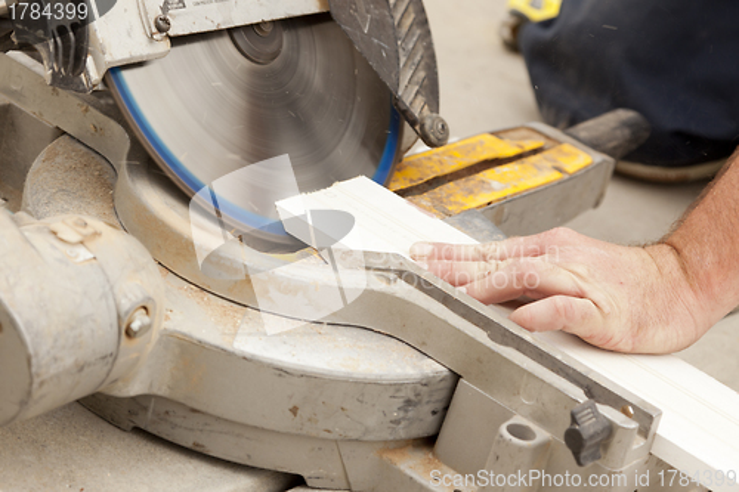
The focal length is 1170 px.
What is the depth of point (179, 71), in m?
0.817
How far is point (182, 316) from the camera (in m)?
0.751
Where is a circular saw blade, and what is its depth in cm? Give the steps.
Location: (260, 115)
Edges: (121, 107), (399, 121)
Apparent size = sqrt((399 - 121)**2 + (121 - 107)**2) = 278 px
True size ~ 20.4 cm
Depth = focal length * true size / apparent size = 1170 * 20.4 / 278 = 85.9 cm
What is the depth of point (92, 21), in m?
0.756
